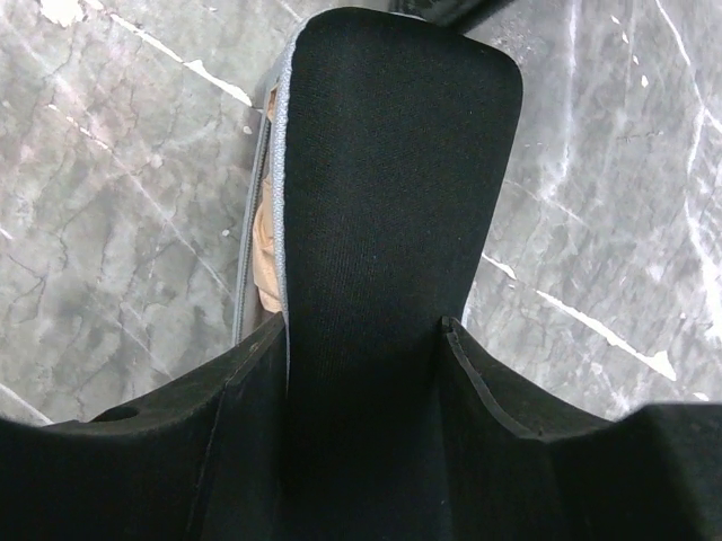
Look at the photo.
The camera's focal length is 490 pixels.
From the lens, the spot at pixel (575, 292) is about 0.218 m away.
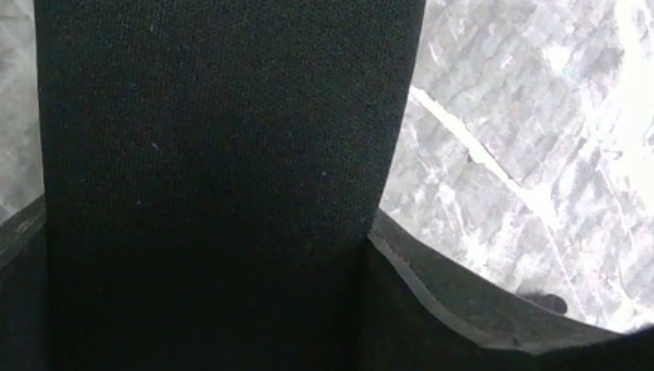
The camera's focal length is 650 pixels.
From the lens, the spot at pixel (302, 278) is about 0.118 m away.
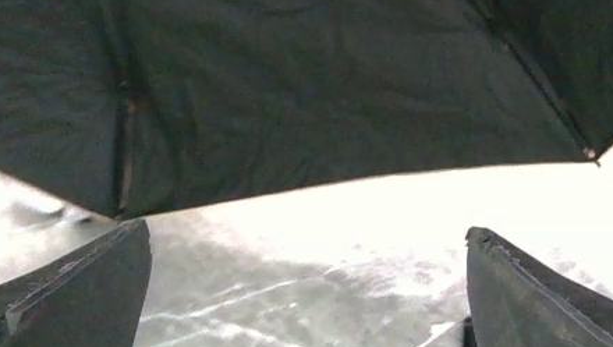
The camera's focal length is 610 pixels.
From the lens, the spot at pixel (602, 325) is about 0.083 m away.
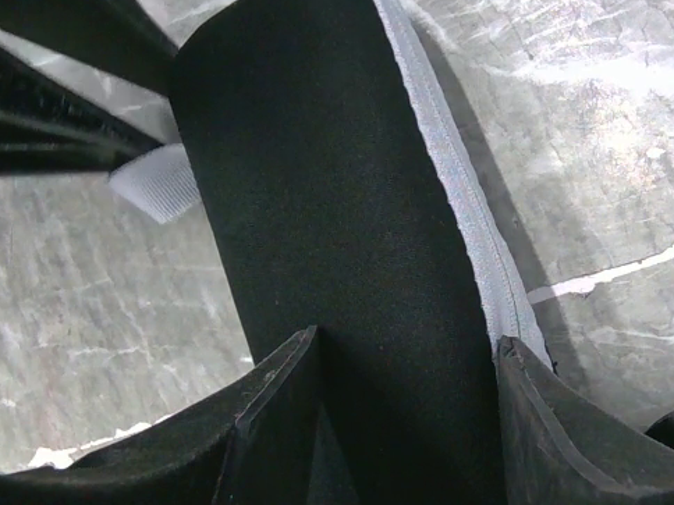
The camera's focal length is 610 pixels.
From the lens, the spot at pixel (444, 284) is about 0.143 m away.
